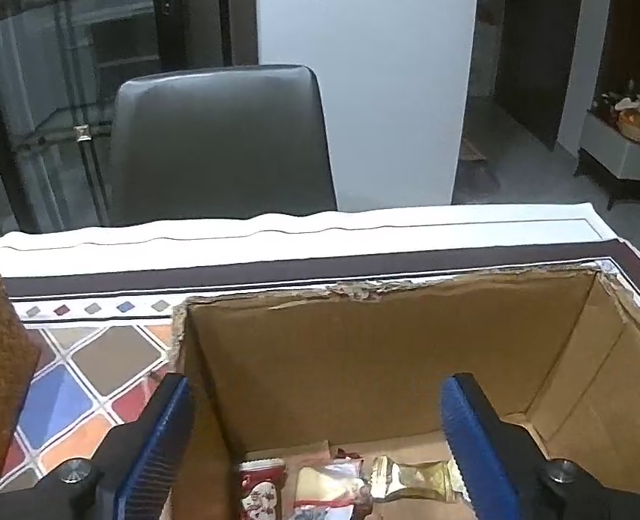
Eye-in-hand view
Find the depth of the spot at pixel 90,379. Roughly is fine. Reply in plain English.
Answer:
In camera coordinates, the spot at pixel 90,379 has a depth of 0.35 m.
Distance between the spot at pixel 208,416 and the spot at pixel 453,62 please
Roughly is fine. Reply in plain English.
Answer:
Measured point to point, the spot at pixel 208,416 and the spot at pixel 453,62 are 1.22 m apart.
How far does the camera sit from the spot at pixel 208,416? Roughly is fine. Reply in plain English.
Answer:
From where the picture was taken, the spot at pixel 208,416 is about 0.23 m away.
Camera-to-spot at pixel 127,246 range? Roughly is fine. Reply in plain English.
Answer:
From where the picture was taken, the spot at pixel 127,246 is about 0.51 m away.
